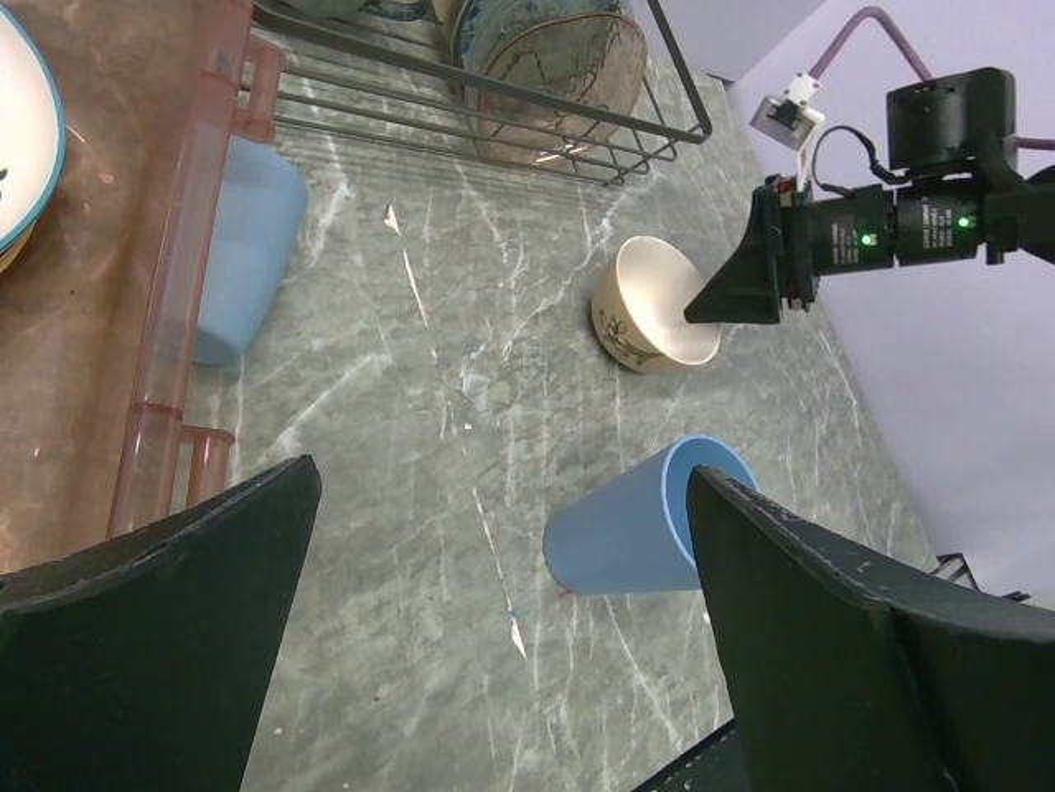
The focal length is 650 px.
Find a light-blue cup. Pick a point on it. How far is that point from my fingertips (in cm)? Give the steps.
Where the fingertips would meet: at (499, 477), depth ≈ 14.9 cm
Light-blue cup: at (617, 543), depth ≈ 37.1 cm
Ahead = object depth - fingertip depth = 37.1 - 14.9 = 22.2 cm
Right of the fingertips ≈ 5.9 cm
Down from the fingertips ≈ 6.5 cm
Total distance = √(ahead² + right² + down²) = √(22.2² + 5.9² + 6.5²) = 23.9 cm
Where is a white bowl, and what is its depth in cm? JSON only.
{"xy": [35, 122], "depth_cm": 29.6}
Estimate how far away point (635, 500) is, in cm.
35.8
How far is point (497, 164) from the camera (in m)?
0.559
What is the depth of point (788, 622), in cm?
9.1
